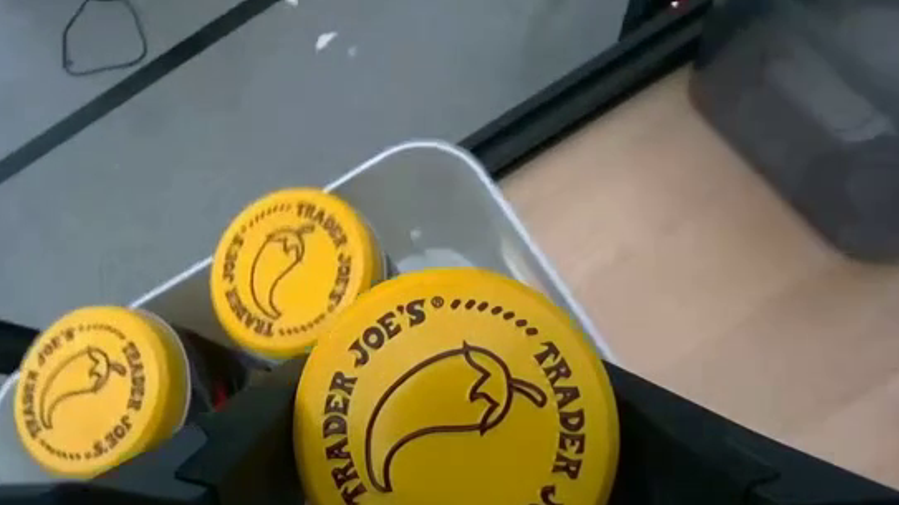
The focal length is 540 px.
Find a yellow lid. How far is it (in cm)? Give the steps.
Position in the image: (456, 428)
Edge pixels: (295, 425), (616, 425)
Size in pixels = 616 − 295 = 321 px
Physical size ≈ 4.5 cm
Distance from the camera = focal length × physical size ÷ size in pixels = 540 × 4.5 ÷ 321 = 7.6 cm
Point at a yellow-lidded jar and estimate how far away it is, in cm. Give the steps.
Position in the image: (297, 262)
Edge pixels: (225, 328), (350, 206)
Size in pixels = √((350 − 225)² + (328 − 206)²) = 175 px
Physical size ≈ 4.7 cm
Distance from the camera = focal length × physical size ÷ size in pixels = 540 × 4.7 ÷ 175 = 14.5 cm
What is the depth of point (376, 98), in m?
1.283
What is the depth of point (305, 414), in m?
0.079
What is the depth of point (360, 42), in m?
1.337
